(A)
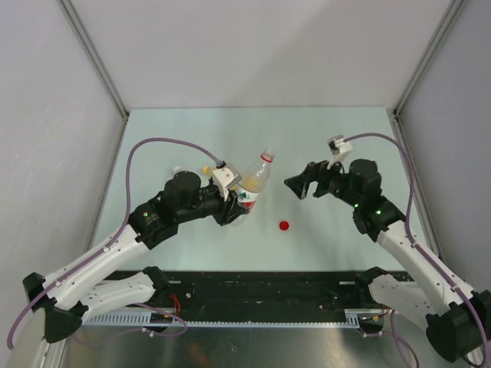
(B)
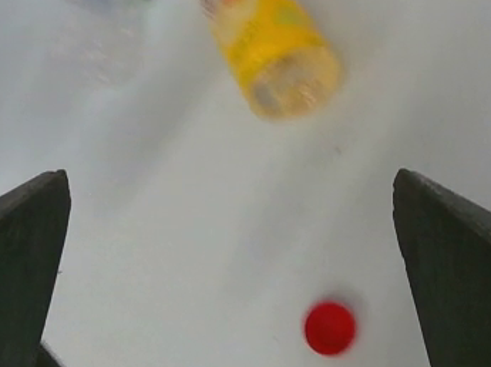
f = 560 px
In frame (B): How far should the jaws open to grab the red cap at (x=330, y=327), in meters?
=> roughly 0.033 m
